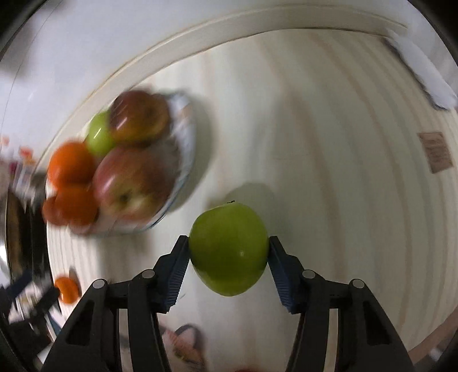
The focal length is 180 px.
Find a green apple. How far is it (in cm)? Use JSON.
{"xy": [228, 237], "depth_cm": 9.2}
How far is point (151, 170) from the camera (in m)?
0.118
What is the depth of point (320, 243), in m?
0.125
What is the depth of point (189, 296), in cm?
14.9
